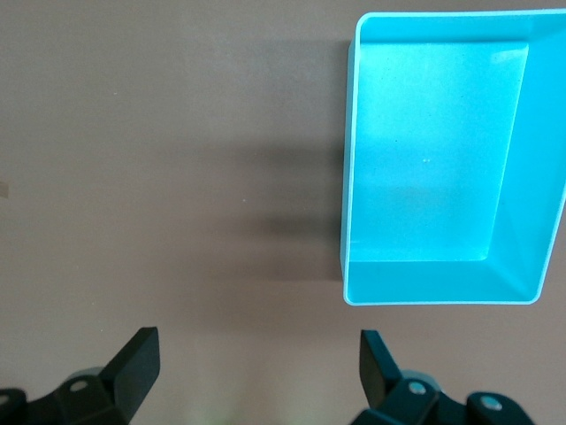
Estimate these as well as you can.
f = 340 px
* **the surface at (x=505, y=381) camera range:** 57.6 cm
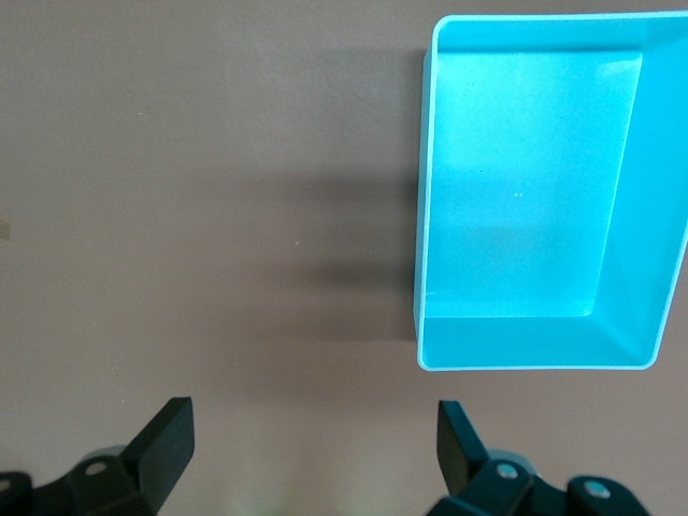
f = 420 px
* **the surface at (x=504, y=341) camera range:** 46.1 cm
